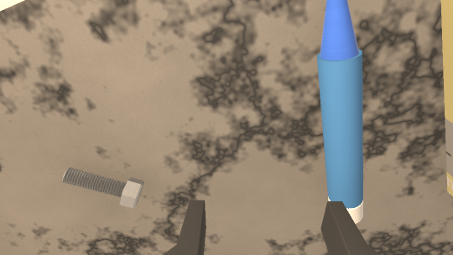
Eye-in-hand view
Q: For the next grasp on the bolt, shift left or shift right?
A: Left
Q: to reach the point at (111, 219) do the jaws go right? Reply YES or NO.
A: NO
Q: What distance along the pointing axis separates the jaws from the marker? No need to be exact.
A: 1 cm
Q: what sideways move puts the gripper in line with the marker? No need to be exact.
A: Right by 3 cm
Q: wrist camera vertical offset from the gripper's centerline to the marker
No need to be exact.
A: Up by 5 cm
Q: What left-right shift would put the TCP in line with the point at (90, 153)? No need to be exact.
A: Left by 9 cm
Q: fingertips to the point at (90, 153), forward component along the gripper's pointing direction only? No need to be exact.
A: 3 cm
